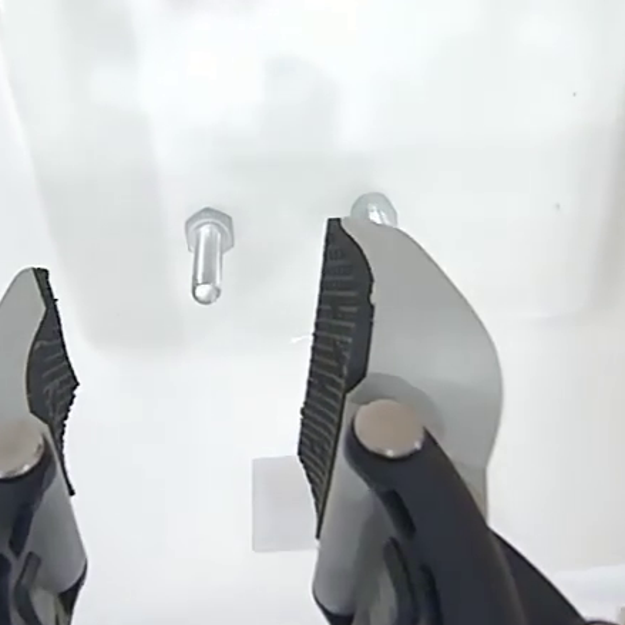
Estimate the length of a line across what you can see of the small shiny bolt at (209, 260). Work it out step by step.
Physical size ≈ 2.8 cm
Opposite edges: (209, 208), (209, 303)
Size in the image = 303 - 208 = 95 px
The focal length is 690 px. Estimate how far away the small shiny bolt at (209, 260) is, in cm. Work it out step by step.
Depth = focal length · physical size / size in the image = 690 · 2.8 / 95 = 20.3 cm
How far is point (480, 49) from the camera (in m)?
0.180
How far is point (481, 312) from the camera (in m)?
0.221
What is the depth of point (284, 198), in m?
0.202
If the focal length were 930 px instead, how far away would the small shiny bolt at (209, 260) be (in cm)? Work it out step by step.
Depth = focal length · physical size / size in the image = 930 · 2.8 / 95 = 27.4 cm
